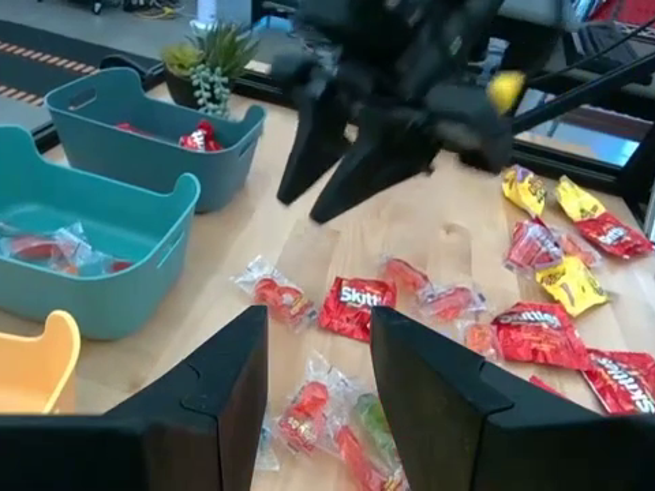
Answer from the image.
1. Going by the picture, should the yellow packet seen at (569, 281) be shifted right or left to make it more off-centre?
right
2. Does a rightward nudge carry the smooth teal plastic bin seen at (11, 188) away from the centre or toward the centre of the image?
toward the centre
